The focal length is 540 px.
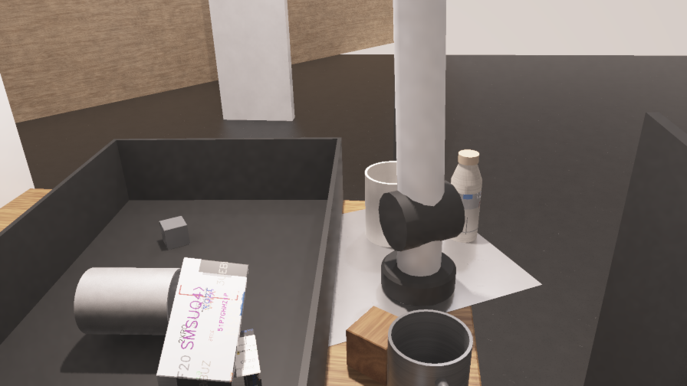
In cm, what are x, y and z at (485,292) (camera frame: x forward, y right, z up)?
(72.4, 18.9, -13.3)

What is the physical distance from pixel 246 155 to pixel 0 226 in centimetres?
43.4

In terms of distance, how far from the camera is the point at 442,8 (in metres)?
0.586

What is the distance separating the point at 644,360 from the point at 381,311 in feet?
1.596

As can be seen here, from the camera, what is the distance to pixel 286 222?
0.909 meters

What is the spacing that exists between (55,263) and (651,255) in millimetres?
872

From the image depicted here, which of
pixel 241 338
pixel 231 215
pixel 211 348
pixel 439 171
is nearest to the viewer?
pixel 211 348

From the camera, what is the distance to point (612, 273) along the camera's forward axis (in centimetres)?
97.7

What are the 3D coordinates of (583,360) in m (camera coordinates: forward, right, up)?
(1.463, 0.647, -0.451)

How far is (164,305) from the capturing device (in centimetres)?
59.2

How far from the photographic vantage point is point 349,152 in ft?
9.391

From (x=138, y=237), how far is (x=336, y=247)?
1.074ft

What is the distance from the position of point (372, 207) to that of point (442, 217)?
17.5 cm

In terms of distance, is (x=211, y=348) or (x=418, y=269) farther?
(x=418, y=269)

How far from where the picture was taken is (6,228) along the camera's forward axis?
2.195ft

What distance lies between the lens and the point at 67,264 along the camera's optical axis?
2.614 feet

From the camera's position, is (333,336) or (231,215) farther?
(231,215)

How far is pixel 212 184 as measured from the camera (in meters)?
0.978

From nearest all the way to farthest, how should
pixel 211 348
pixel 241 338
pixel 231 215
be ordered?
pixel 211 348
pixel 241 338
pixel 231 215

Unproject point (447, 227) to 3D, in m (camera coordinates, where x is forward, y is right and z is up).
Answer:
(0.671, 0.128, -0.043)

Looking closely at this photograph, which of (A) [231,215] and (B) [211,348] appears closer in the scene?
(B) [211,348]

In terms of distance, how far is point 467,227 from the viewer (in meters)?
0.829

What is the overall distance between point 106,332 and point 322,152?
18.15 inches
